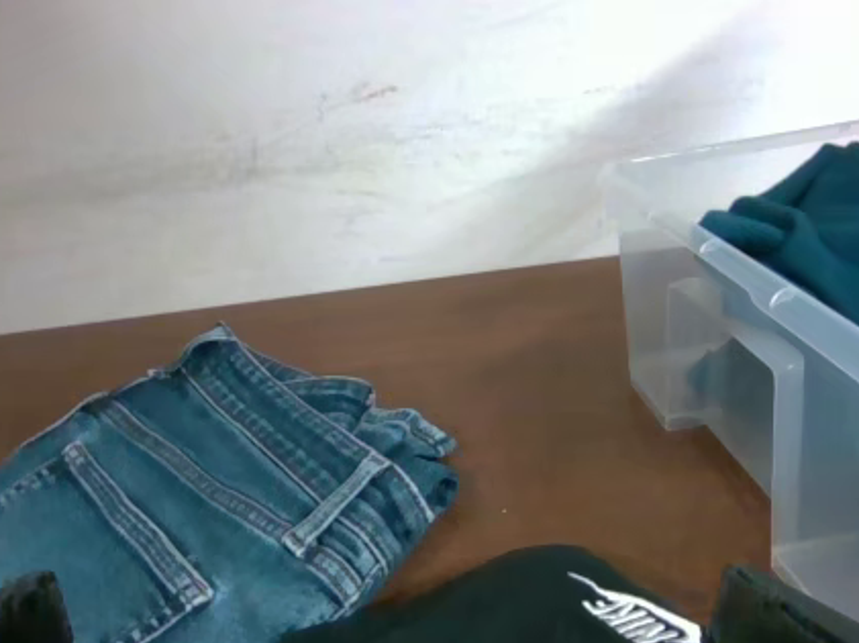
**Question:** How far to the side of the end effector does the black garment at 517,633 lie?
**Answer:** From here, 1.7 inches to the right.

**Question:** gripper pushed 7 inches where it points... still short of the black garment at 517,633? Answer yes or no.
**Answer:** no

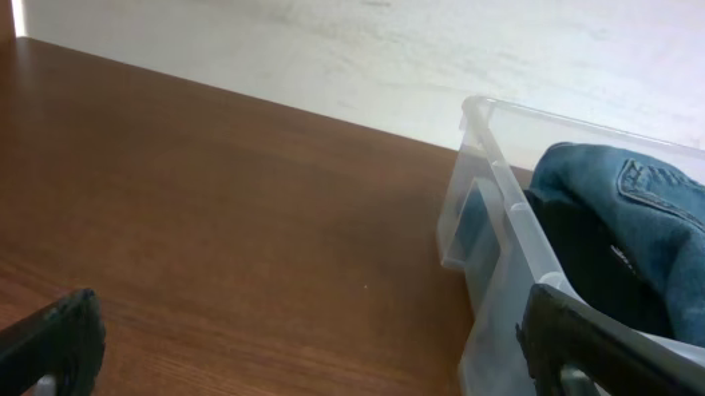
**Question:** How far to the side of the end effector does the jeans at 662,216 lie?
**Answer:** From here, 7.5 inches to the right.

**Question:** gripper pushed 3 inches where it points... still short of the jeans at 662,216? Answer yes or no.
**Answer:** yes

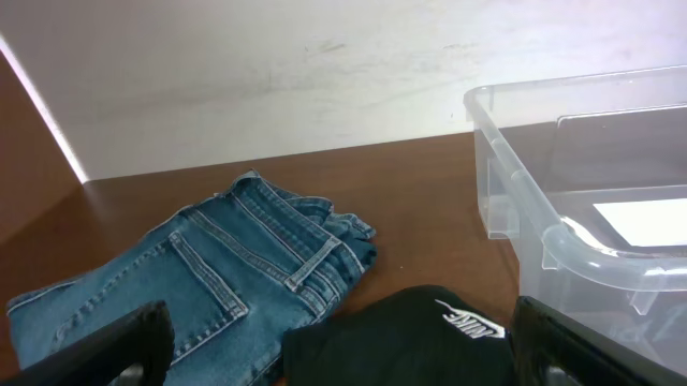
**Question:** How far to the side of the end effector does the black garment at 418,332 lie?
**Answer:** From here, 1.9 inches to the right.

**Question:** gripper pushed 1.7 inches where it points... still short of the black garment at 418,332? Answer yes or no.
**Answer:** yes

